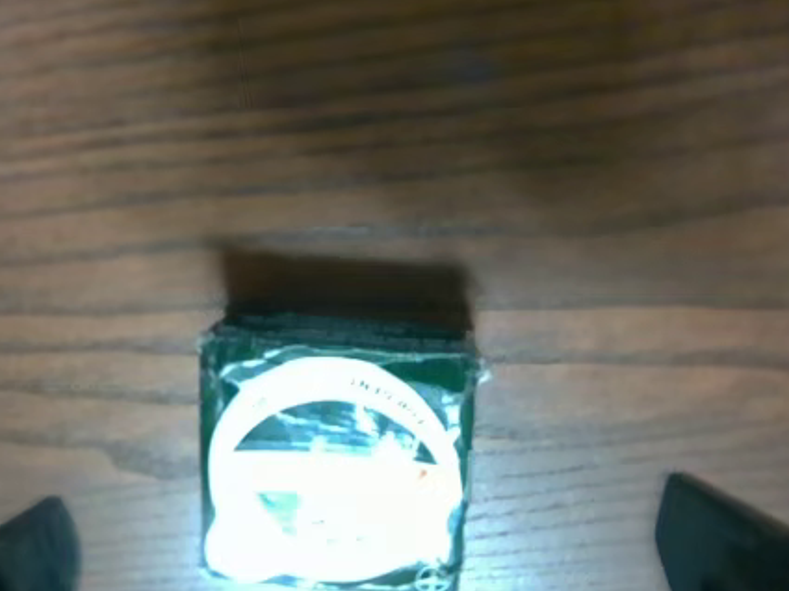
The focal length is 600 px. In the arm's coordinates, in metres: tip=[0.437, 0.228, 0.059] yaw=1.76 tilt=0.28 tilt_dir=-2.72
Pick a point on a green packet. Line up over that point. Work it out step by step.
Green packet: at (333, 394)
Spot straight below the gripper: (362, 451)
Gap right in the picture ≈ -0.007 m
Gap up in the picture ≈ 0.012 m
Picture right, in the arm's axes = (cos(yaw), sin(yaw)) = (cos(1.76), sin(1.76)) = (-0.188, 0.982)
Picture up, in the arm's axes = (-sin(yaw), cos(yaw)) = (-0.982, -0.188)
Move = gap right · picture right + gap up · picture up = -0.007 · (-0.188, 0.982) + 0.012 · (-0.982, -0.188) = (-0.010, -0.009) m
Goal = tip + move = (0.437, 0.228) + (-0.010, -0.009) = (0.427, 0.219) m
Length of the move = √((-0.010)² + (-0.009)²) = 0.013 m
Lined up to begin with (within 0.02 m)? 0.013 < 0.02, so yes
